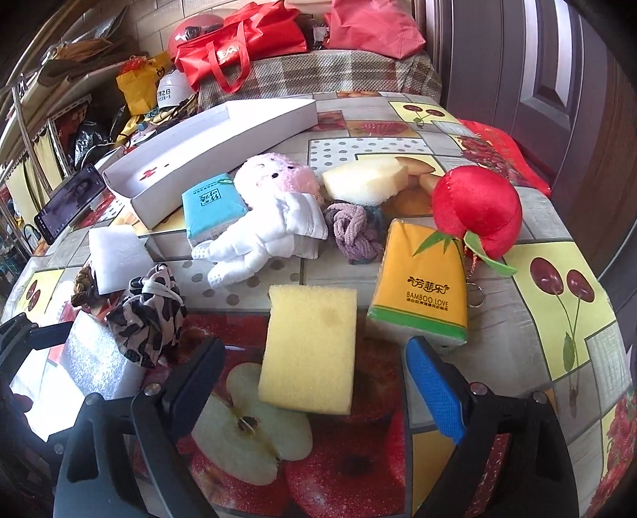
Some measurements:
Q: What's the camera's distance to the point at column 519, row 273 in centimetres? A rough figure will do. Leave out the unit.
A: 14
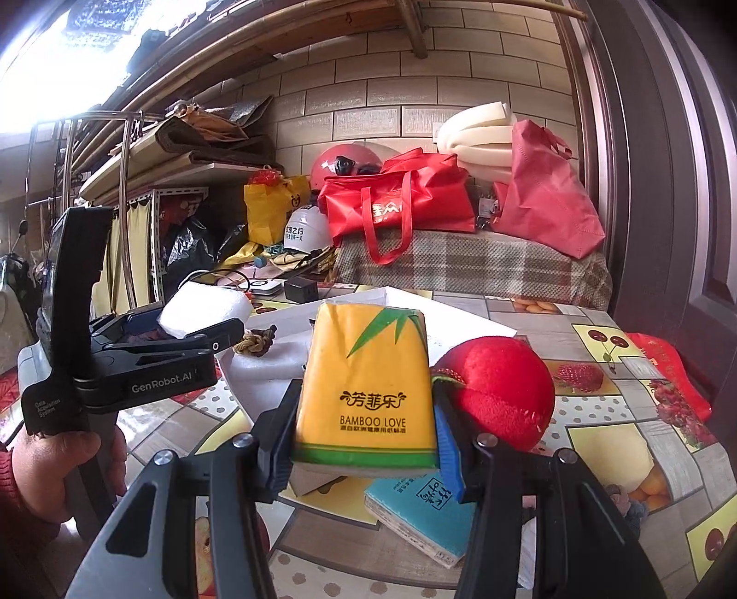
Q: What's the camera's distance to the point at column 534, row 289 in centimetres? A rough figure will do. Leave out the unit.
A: 59
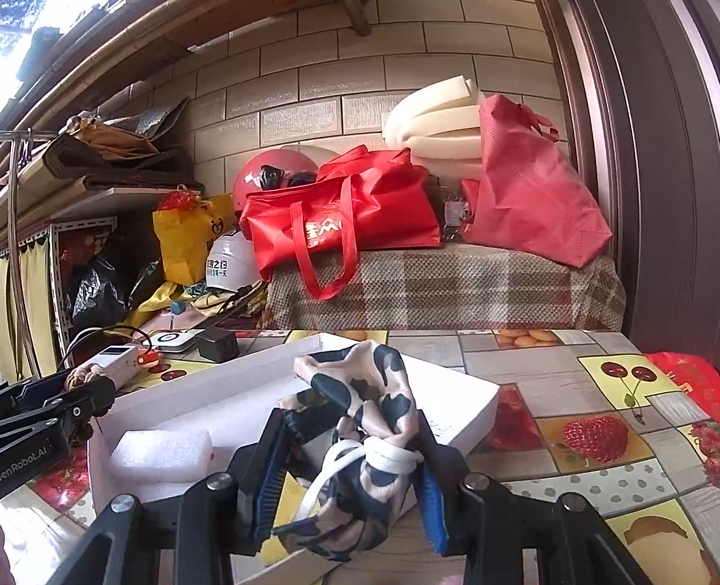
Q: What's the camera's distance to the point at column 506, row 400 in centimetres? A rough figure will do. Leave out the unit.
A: 31
